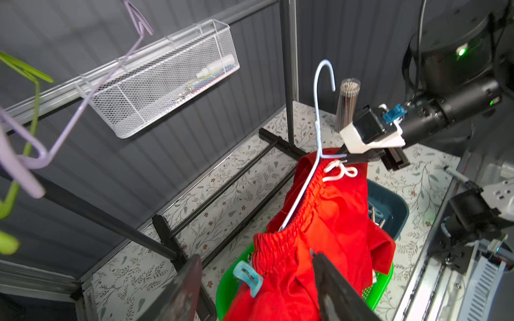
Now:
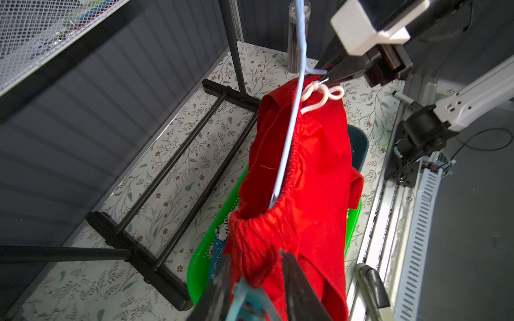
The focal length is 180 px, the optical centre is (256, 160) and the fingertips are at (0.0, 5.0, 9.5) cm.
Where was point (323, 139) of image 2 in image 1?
[342, 204]
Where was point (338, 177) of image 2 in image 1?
[357, 238]
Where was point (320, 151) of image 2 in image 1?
[339, 214]
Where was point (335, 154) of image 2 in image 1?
[354, 218]
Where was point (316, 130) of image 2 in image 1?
[335, 196]
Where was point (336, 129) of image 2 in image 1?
[356, 198]
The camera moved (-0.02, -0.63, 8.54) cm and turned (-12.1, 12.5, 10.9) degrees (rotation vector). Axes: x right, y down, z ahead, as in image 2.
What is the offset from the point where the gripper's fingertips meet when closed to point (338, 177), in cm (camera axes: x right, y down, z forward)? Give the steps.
In image 1: (357, 238)
Lens distortion: small
Corrected for the turn = (357, 238) rotated by (12.1, -12.5, -10.9) degrees = (314, 177)
Disparity in x = 314 − 338 = -24 px
Pixels from centre = 314 − 256 = 58 px
Depth = (focal length × move right − pixels from centre × move ahead) / disparity = (180 × (-0.02) − 58 × 8.54) / (-24) = (-3.6 − 495.32) / (-24) = -498.92 / (-24) = 20.8 cm
Right of the camera = (x − centre x) × depth / focal length = (338 − 256) × 20.8 / 180 = 9.5 cm
Down from the camera = (y − centre y) × depth / focal length = (177 − 160) × 20.8 / 180 = 2.0 cm
From the fingertips = (right, down, depth) − fingertips = (9.5, 2.0, 20.8) − (0.0, 5.0, 9.5) = (9.5, -3.0, 11.3) cm
Between the fingers? no
